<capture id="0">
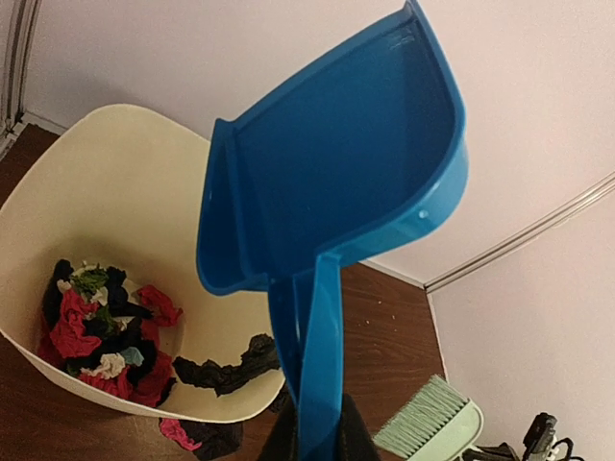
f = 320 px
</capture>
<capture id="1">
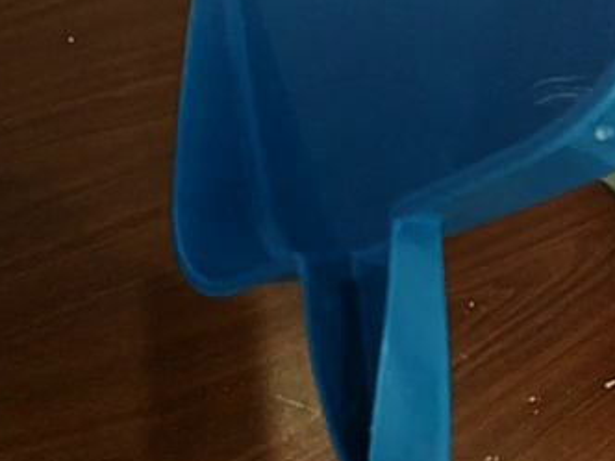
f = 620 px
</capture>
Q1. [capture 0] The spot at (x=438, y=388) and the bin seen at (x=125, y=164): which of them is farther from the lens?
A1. spot at (x=438, y=388)

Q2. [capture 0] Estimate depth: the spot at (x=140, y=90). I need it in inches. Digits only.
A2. 16.2

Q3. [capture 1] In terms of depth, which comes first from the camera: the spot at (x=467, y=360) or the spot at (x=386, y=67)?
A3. spot at (x=386, y=67)

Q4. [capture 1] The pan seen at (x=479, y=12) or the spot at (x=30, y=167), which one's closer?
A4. pan seen at (x=479, y=12)

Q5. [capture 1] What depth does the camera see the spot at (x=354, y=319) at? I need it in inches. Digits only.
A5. 3.6

